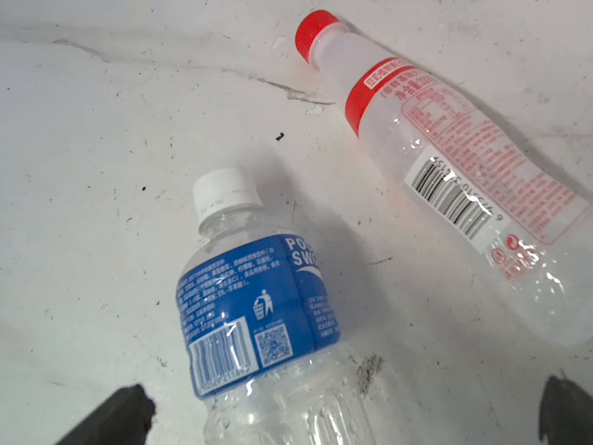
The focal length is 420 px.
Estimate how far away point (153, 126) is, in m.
0.265
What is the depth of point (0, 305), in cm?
23.2
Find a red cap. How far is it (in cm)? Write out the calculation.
Location: (310, 32)
Endpoints: (297, 50), (327, 12)
Span in pixels = sqrt((327 - 297)^2 + (50 - 12)^2) = 48 px
True span ≈ 2.7 cm
Depth = focal length * true span / span in pixels = 420 * 2.7 / 48 = 23.6 cm
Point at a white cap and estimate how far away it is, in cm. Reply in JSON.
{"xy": [226, 194], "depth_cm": 19.2}
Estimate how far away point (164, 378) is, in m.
0.212
